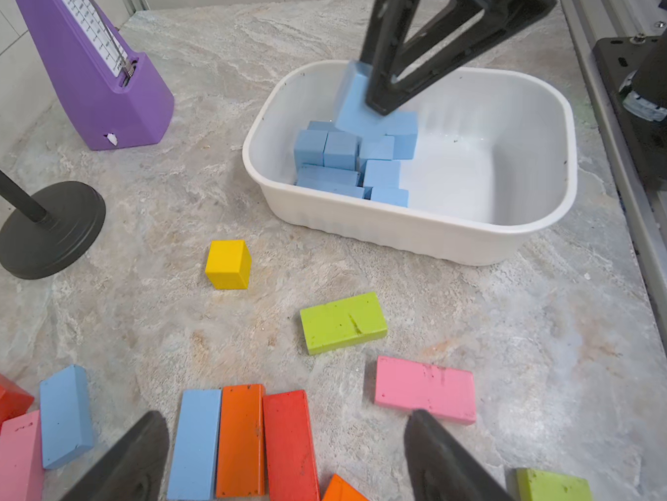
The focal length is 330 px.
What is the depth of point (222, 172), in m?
0.364
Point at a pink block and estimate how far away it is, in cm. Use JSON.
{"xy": [415, 385], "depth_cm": 21.2}
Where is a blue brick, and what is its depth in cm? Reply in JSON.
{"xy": [65, 398], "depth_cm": 24.5}
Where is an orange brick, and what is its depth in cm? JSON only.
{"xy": [240, 478], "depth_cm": 20.1}
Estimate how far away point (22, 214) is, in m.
0.356
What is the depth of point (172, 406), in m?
0.243
